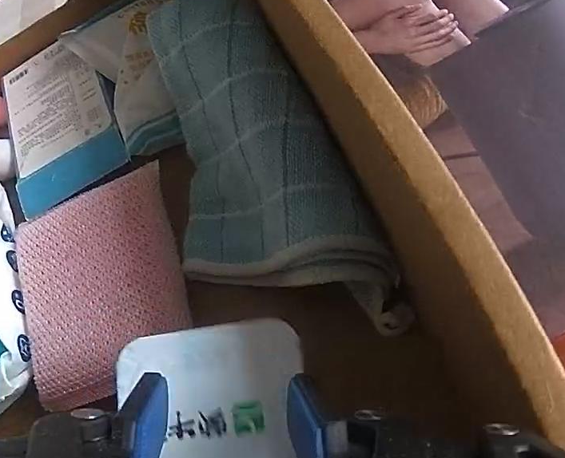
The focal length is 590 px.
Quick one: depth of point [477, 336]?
14.0 centimetres
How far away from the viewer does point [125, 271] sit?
25.6 centimetres
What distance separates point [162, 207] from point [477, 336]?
17.6 centimetres
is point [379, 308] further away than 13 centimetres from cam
Yes
